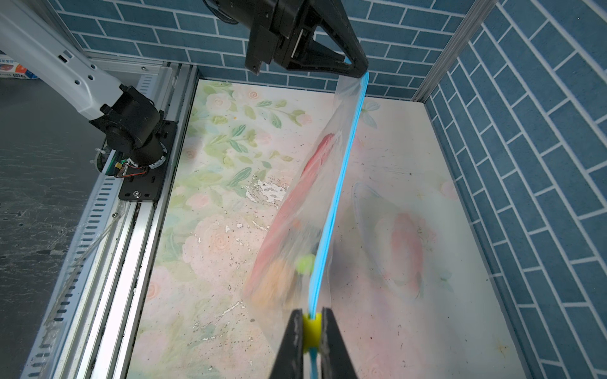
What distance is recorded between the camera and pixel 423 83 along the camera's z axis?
714 millimetres

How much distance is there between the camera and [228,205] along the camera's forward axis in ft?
1.51

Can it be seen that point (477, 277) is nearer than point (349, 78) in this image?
No

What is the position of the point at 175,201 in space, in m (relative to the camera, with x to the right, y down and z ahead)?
(-0.278, 0.006, 0.444)

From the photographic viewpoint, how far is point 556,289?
398 mm

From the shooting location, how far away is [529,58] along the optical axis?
17.60 inches

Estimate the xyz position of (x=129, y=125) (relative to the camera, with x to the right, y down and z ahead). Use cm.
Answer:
(-29.3, -11.1, 34.8)

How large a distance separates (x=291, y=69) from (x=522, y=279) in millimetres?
603

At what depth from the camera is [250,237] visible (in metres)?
0.44

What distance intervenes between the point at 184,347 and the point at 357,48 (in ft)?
1.49

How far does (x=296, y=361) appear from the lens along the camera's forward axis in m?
0.07

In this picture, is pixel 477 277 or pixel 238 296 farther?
pixel 477 277

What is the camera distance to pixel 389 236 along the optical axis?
19.36 inches

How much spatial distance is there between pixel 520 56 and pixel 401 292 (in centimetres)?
54.1

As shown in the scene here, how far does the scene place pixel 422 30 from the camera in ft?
1.90

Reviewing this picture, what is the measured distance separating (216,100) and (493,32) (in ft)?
2.34

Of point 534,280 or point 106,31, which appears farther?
point 106,31
